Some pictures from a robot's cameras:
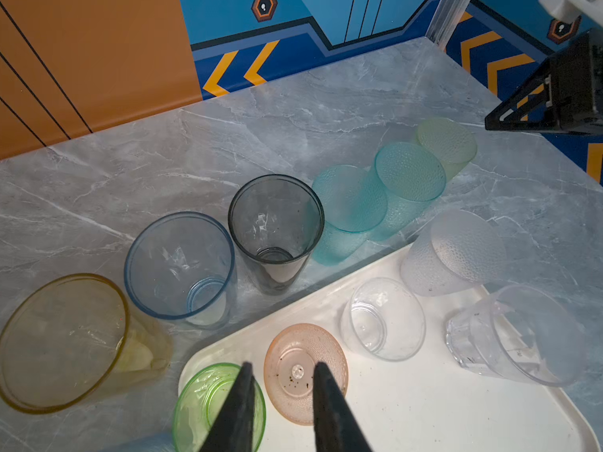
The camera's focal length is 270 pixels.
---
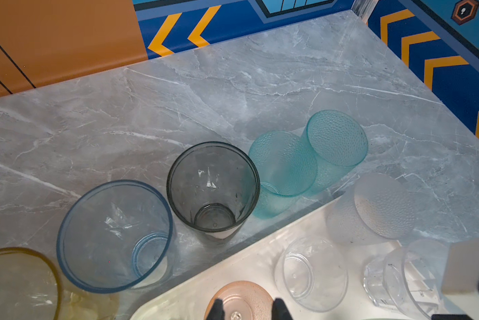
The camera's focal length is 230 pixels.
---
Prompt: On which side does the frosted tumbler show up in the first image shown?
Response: right

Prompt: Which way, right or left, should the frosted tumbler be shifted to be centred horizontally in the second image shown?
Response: left

